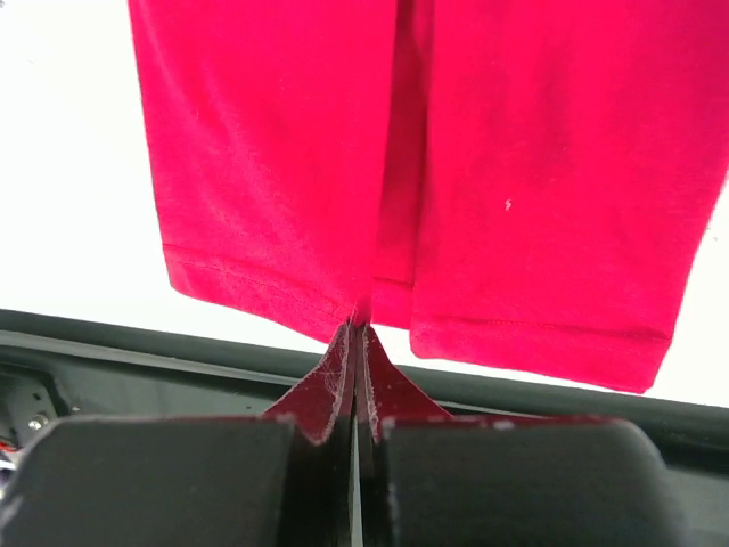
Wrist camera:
<question>Give me the range from the camera to the point at <178, 171>. I need it in m. A rough figure will do. Format: JSON</question>
<answer>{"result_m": 0.19}</answer>
<question>From the camera, how far is the point at <50, 107>, in m? A rough figure will do. Format: JSON</question>
<answer>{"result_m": 0.21}</answer>
<question>how far is the point at <293, 73> from the point at <578, 255> in real life
I need it in m. A rough figure will do. Format: JSON</question>
<answer>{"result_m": 0.12}</answer>
<question>Please determine whether the point at <578, 255> is closer to the camera than the point at <49, 133>. Format: JSON</question>
<answer>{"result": true}</answer>
<question>Would the point at <523, 426> be farther from the viewpoint than the point at <293, 73>? Format: JSON</question>
<answer>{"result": false}</answer>
